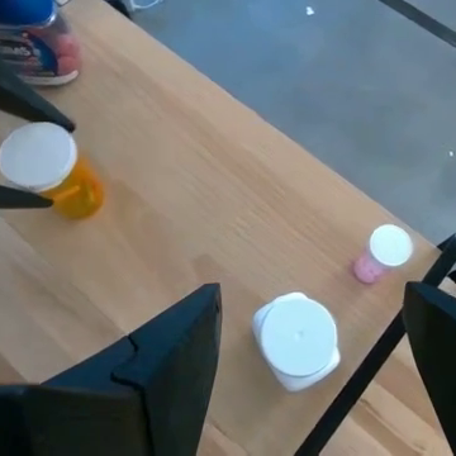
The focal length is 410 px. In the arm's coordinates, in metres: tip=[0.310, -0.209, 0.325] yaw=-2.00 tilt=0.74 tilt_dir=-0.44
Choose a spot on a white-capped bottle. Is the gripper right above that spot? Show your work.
White-capped bottle: at (298, 336)
Spot straight below the gripper: (300, 343)
Gap right in the picture ≈ -0.001 m
Gap up in the picture ≈ 0.004 m
Picture right, in the arm's axes = (cos(yaw), sin(yaw)) = (cos(-2.00), sin(-2.00)) = (-0.416, -0.909)
Picture up, in the arm's axes = (-sin(yaw), cos(yaw)) = (0.909, -0.416)
Move = gap right × picture right + gap up × picture up = -0.001 × (-0.416, -0.909) + 0.004 × (0.909, -0.416) = (0.004, -0.001) m
Goal = tip + move = (0.310, -0.209) + (0.004, -0.001) = (0.314, -0.210) m
Length of the move = √(0.004² + (-0.001)²) = 0.004 m
Lined up (within 0.02 m)? 0.004 < 0.02, so yes
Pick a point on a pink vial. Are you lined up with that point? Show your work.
Pink vial: at (381, 253)
Spot straight below the gripper: (300, 343)
Gap right in the picture ≈ 0.051 m
Gap up in the picture ≈ 0.055 m
Picture right, in the arm's axes = (cos(yaw), sin(yaw)) = (cos(-2.00), sin(-2.00)) = (-0.416, -0.909)
Picture up, in the arm's axes = (-sin(yaw), cos(yaw)) = (0.909, -0.416)
Move = gap right × picture right + gap up × picture up = 0.051 × (-0.416, -0.909) + 0.055 × (0.909, -0.416) = (0.029, -0.069) m
Goal = tip + move = (0.310, -0.209) + (0.029, -0.069) = (0.339, -0.278) m
Length of the move = √(0.029² + (-0.069)²) = 0.075 m
Lined up (within 0.02 m)? 0.075 ≥ 0.02, so no
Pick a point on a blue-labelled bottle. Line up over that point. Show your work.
Blue-labelled bottle: at (27, 46)
Spot straight below the gripper: (300, 343)
Gap right in the picture ≈ -0.198 m
Gap up in the picture ≈ 0.214 m
Picture right, in the arm's axes = (cos(yaw), sin(yaw)) = (cos(-2.00), sin(-2.00)) = (-0.416, -0.909)
Picture up, in the arm's axes = (-sin(yaw), cos(yaw)) = (0.909, -0.416)
Move = gap right × picture right + gap up × picture up = -0.198 × (-0.416, -0.909) + 0.214 × (0.909, -0.416) = (0.277, 0.091) m
Goal = tip + move = (0.310, -0.209) + (0.277, 0.091) = (0.587, -0.118) m
Length of the move = √(0.277² + 0.091²) = 0.292 m
Lined up before the move (within 0.02 m)? 0.292 ≥ 0.02, so no
